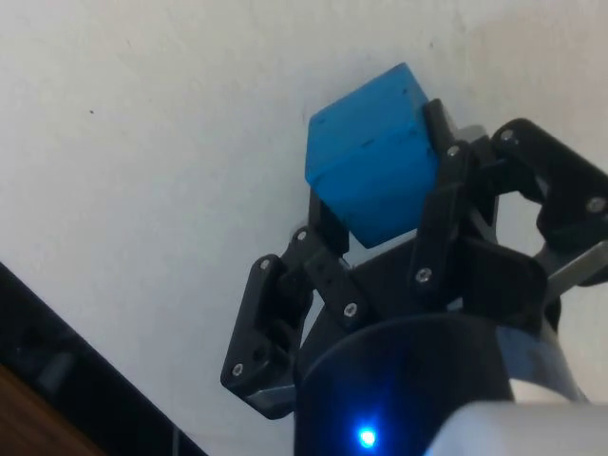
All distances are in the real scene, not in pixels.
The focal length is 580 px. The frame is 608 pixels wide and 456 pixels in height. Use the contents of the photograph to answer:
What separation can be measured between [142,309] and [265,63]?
9.86 inches

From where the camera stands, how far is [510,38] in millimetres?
297

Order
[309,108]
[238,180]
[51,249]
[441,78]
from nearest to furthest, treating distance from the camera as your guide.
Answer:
[441,78] → [309,108] → [238,180] → [51,249]

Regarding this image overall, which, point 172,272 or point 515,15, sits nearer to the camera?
point 515,15

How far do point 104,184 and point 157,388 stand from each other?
0.23m

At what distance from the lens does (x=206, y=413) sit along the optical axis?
568 mm

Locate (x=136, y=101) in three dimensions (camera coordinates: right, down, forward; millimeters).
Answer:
(-105, -85, 359)

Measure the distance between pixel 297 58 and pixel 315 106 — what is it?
0.098ft

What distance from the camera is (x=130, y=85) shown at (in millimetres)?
353

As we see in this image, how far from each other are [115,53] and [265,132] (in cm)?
9.8

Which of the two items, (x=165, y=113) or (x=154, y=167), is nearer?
(x=165, y=113)

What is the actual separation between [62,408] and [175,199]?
419 millimetres

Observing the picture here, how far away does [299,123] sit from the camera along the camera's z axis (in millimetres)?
348

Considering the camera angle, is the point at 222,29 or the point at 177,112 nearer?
the point at 222,29

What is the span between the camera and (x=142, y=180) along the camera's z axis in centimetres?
39.8

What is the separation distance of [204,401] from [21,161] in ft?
0.91

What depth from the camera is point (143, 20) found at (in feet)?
1.07

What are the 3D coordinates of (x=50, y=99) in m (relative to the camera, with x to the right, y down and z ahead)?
(-0.162, -0.088, 0.369)

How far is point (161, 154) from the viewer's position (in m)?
0.38

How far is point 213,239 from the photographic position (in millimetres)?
421

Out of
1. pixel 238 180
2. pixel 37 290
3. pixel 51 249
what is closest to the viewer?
pixel 238 180

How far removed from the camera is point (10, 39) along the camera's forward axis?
34.7 cm

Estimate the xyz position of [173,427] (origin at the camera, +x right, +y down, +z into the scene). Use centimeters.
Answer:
(-13.5, 19.3, 59.3)
